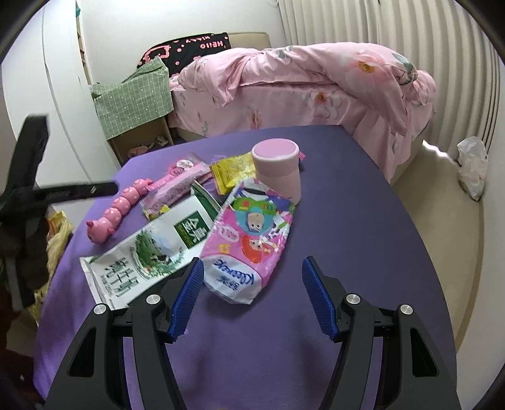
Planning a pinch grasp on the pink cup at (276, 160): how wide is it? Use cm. Around 4.4 cm
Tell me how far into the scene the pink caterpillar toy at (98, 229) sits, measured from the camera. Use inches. Around 8.5 in
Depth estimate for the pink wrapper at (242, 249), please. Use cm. Around 15.5 cm
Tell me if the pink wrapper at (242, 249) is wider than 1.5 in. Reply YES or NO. YES
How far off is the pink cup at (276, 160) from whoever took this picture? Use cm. Around 17.8 cm
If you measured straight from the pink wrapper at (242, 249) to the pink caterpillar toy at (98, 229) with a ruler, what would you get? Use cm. Around 21.9 cm
